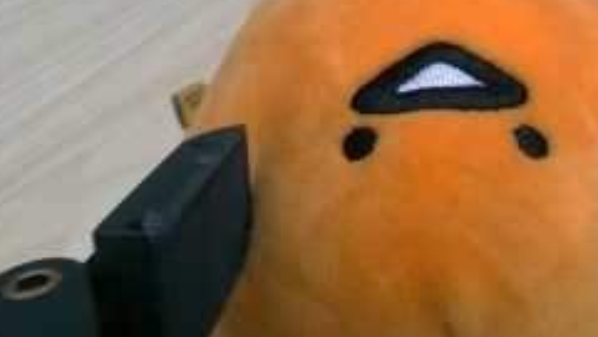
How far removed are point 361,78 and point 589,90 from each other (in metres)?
0.039

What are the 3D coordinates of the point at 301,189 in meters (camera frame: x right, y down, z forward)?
(0.001, 0.003, 0.088)

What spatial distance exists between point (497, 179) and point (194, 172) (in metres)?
0.044

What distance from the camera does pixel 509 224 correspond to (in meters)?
0.077

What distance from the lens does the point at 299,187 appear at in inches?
3.48

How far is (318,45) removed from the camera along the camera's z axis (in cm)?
9.3

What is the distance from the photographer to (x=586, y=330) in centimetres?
7.4

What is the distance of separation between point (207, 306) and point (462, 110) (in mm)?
48

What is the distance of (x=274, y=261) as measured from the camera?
88 mm

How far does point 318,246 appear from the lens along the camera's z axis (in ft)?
0.277

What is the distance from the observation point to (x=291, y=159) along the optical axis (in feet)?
0.296

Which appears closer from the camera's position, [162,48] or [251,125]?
[251,125]

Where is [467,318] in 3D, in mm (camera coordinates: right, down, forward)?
(24, 21, 75)

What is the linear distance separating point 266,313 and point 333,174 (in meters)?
0.024

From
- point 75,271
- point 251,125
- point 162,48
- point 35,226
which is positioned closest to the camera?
point 75,271

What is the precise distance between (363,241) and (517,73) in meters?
0.037

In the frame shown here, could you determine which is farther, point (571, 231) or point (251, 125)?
point (251, 125)

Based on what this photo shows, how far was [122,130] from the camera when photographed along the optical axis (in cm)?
21.4

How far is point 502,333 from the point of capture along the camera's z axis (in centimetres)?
7.4

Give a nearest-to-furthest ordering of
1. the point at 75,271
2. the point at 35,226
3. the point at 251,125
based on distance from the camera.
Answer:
the point at 75,271, the point at 251,125, the point at 35,226

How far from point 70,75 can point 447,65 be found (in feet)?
0.626

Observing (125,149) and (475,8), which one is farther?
(125,149)

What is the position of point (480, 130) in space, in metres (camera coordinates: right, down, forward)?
(0.029, -0.006, 0.081)
